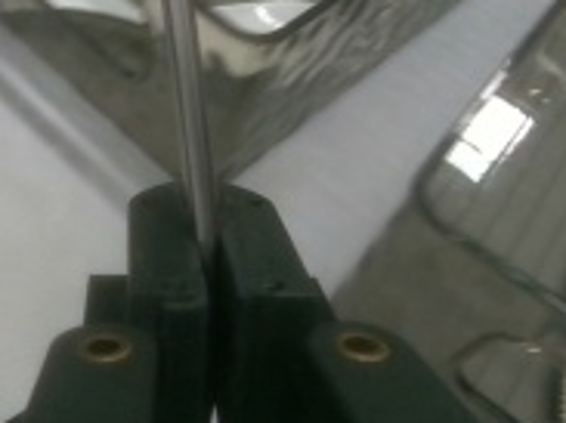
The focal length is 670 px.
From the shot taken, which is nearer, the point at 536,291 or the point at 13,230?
the point at 536,291

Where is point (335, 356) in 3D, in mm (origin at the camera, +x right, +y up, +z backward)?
(5, -14, -69)

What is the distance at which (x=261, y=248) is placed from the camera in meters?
0.082

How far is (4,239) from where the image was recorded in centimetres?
20.4

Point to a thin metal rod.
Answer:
(171, 20)

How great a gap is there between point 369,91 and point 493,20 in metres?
0.092

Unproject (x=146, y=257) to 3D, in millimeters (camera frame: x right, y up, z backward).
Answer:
(-16, -6, -80)

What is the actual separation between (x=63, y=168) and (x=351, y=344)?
6.97 inches

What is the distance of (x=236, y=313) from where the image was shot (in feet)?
0.243

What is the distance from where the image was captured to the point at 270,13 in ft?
0.983

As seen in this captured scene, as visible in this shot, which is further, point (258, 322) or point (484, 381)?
point (484, 381)

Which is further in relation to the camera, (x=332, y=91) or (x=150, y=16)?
(x=332, y=91)

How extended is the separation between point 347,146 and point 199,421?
205mm

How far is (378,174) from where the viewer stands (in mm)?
269

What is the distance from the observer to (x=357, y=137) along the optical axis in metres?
0.277

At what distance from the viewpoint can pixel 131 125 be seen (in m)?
0.232

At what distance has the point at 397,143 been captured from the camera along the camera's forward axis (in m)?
0.281
